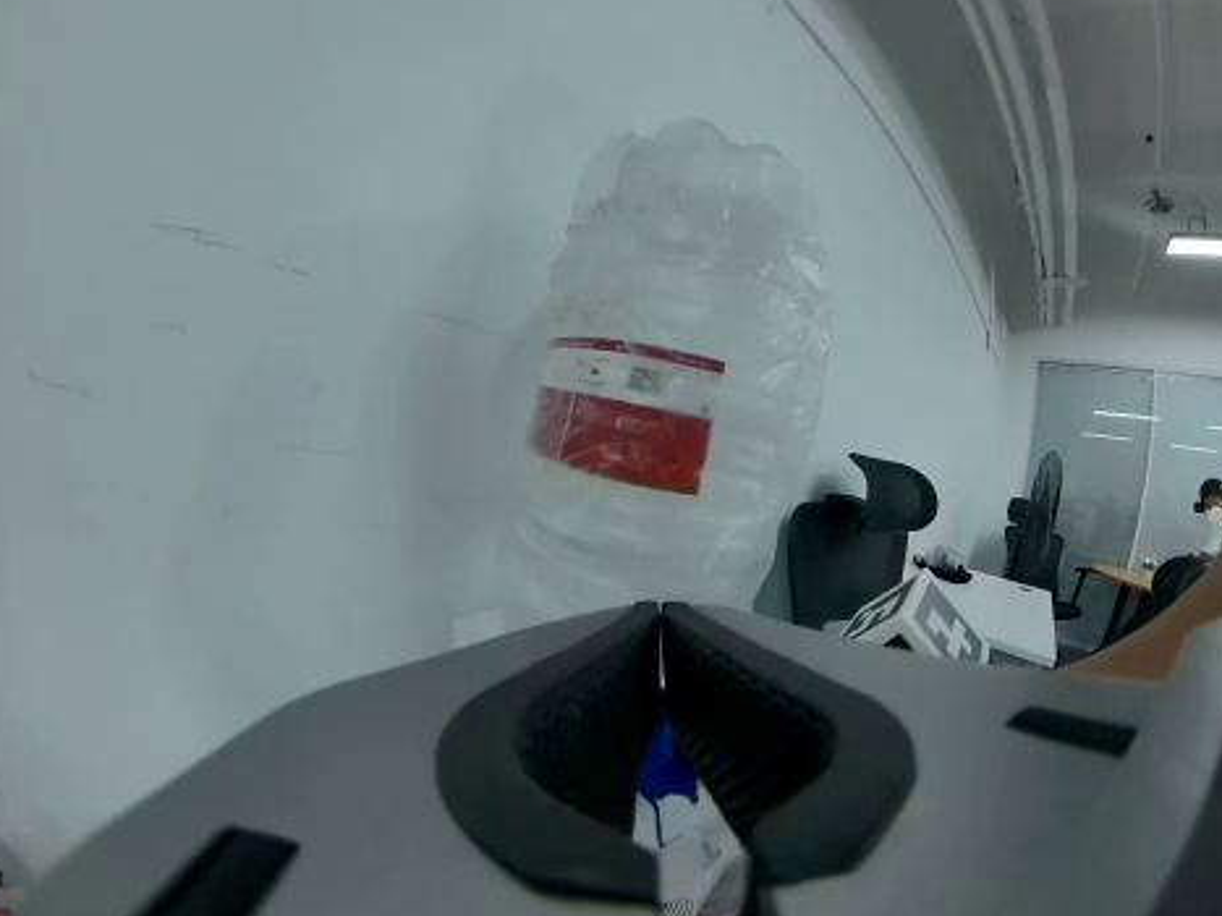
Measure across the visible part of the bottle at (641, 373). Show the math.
Physical span ~ 21.5 cm
Endpoints: (547, 359), (818, 401)
Span in pixels = sqrt((818 - 547)**2 + (401 - 359)**2) = 274 px
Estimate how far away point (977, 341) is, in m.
1.791
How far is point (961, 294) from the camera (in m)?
1.541
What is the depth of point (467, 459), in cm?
39.2
